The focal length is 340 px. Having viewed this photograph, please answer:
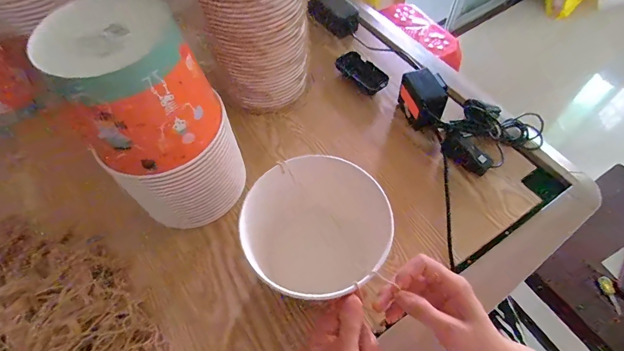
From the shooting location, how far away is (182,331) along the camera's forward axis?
426mm

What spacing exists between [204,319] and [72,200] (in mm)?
349

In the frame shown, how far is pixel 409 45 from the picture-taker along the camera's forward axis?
773mm

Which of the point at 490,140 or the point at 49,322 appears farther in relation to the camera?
the point at 490,140

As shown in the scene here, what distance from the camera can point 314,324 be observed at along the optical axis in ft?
1.41

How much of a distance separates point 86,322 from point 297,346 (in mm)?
254

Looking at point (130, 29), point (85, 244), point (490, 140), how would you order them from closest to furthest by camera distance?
point (130, 29)
point (85, 244)
point (490, 140)

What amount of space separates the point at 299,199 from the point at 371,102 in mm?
311

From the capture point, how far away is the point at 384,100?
646mm

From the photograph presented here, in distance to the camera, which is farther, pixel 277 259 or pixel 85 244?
pixel 85 244

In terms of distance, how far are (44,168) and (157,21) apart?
0.42m

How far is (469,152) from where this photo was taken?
0.55 meters

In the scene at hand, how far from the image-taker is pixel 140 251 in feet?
1.61

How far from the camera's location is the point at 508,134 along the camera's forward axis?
1.909ft

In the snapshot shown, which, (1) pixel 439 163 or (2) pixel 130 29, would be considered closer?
(2) pixel 130 29

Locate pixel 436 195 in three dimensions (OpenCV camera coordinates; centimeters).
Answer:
(19.2, 3.1, 52.5)

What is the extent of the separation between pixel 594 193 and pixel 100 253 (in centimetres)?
76.0

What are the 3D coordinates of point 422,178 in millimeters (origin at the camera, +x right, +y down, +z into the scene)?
(177, 5, 541)

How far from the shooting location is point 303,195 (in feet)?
1.34

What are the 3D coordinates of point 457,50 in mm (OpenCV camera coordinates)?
(438, -378, 1024)

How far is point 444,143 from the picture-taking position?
0.56 metres

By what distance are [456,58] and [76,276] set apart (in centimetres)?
106.6

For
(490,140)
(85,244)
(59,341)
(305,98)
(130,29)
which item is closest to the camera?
(130,29)
